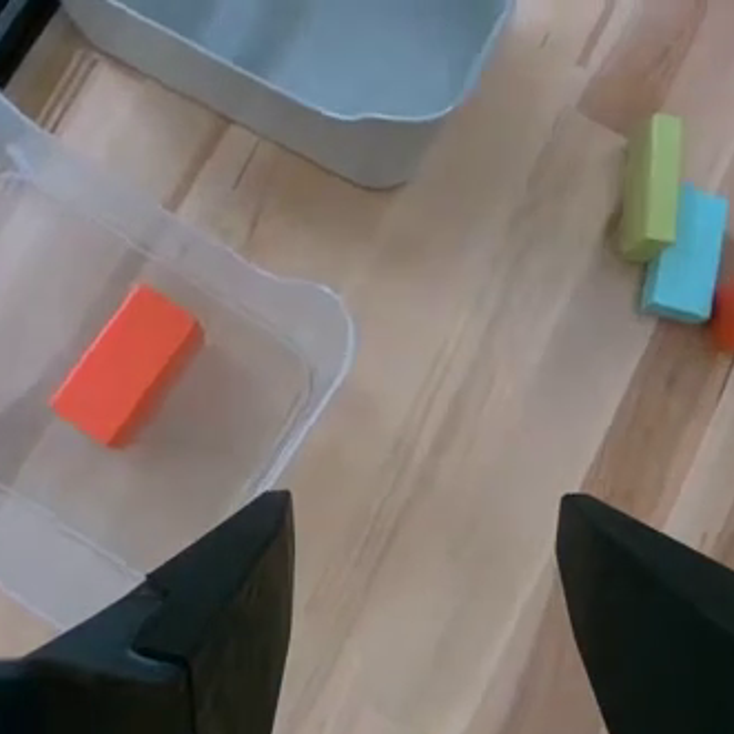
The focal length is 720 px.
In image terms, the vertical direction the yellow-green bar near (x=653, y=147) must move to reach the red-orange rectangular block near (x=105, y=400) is down.
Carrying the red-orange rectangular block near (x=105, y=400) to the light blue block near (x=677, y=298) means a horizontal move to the right in the frame.
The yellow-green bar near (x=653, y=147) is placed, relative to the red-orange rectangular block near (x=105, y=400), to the right in this shot.
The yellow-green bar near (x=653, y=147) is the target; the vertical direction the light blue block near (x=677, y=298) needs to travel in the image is up.
